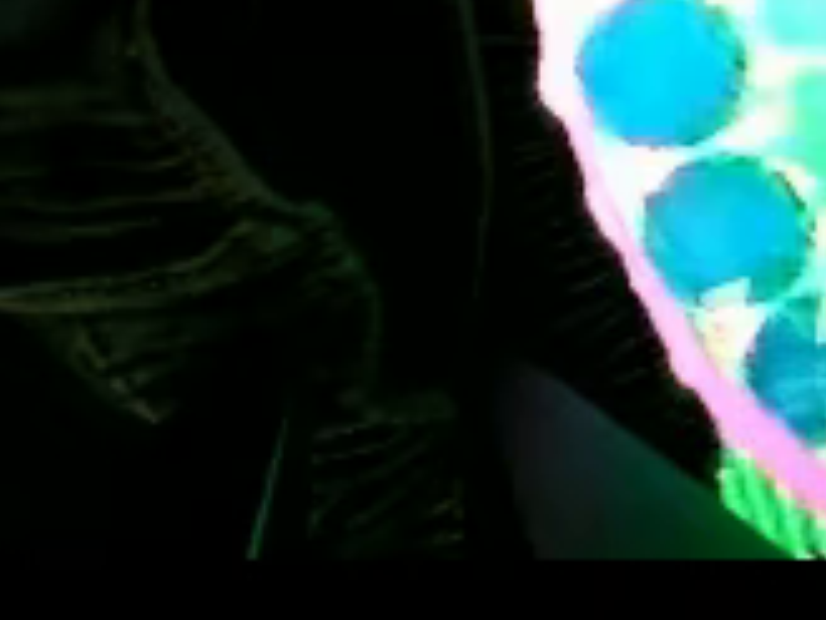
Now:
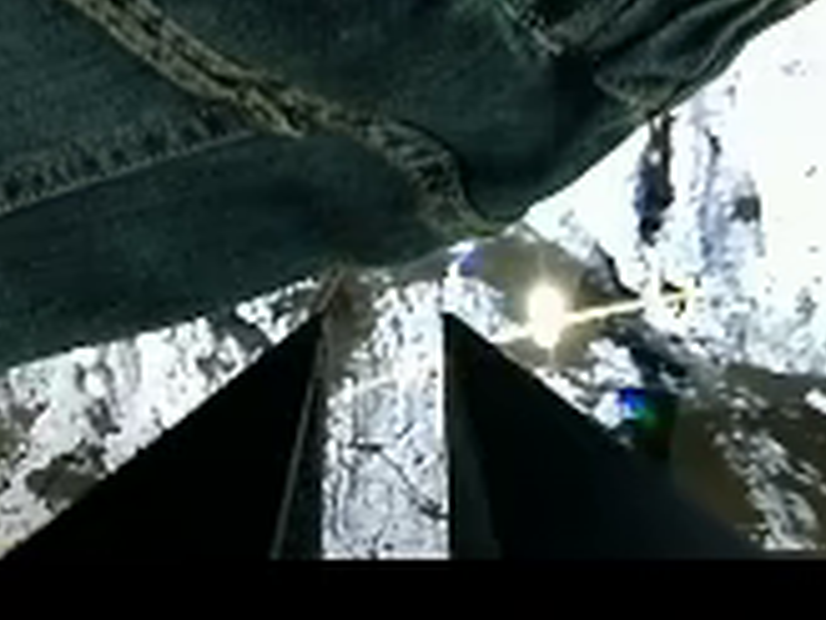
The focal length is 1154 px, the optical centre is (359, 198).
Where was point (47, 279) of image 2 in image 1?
out of view
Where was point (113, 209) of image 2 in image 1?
out of view
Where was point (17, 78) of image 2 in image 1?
out of view
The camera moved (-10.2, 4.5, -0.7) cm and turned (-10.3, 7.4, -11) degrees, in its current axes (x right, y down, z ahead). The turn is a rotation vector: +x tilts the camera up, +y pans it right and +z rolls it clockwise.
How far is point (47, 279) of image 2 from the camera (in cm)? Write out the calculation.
Match in image 1: out of view, so can't triangulate
Depth by eye ≈ 29.8 cm
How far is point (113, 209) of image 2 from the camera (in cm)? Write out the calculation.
Match in image 1: out of view, so can't triangulate
Depth by eye ≈ 28.4 cm
